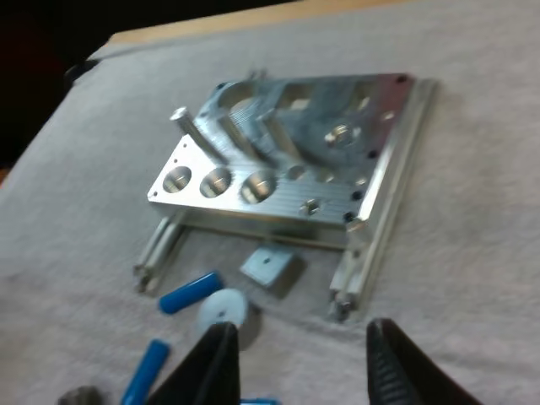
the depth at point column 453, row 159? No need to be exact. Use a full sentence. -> The image puts point column 453, row 159 at a depth of 49 cm.
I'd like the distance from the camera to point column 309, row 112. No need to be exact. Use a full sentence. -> In this image, the depth of point column 309, row 112 is roughly 52 cm.
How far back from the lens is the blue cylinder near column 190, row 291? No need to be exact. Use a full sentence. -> Measured from the camera, the blue cylinder near column 190, row 291 is 50 cm away.
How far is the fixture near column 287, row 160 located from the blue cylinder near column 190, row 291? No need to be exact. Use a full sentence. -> The distance of the fixture near column 287, row 160 from the blue cylinder near column 190, row 291 is about 16 cm.
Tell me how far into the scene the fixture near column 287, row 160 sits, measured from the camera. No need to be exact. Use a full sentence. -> Relative to the camera, the fixture near column 287, row 160 sits at a depth of 49 cm.
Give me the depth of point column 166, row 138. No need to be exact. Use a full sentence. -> The range from the camera to point column 166, row 138 is 70 cm.
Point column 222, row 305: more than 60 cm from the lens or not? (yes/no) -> No
